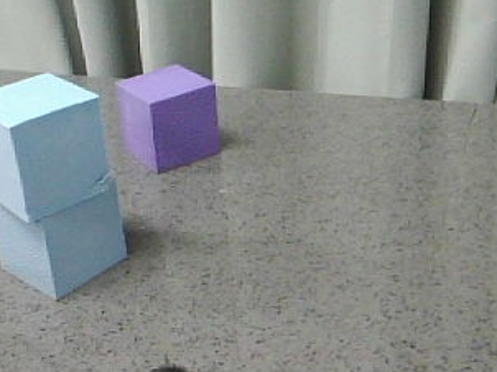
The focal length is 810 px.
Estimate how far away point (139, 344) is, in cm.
45.6
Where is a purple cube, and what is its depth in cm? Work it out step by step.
Location: (168, 104)
Opposite edges: (156, 71), (185, 164)
Size in pixels = √((185 − 156)² + (164 − 71)²) = 97 px
True size ≈ 7.8 cm
Depth = focal length × true size / size in pixels = 810 × 7.8 / 97 = 65.1 cm
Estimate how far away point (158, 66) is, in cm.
82.4
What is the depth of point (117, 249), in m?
0.528
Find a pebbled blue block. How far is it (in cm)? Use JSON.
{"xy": [37, 129], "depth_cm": 44.9}
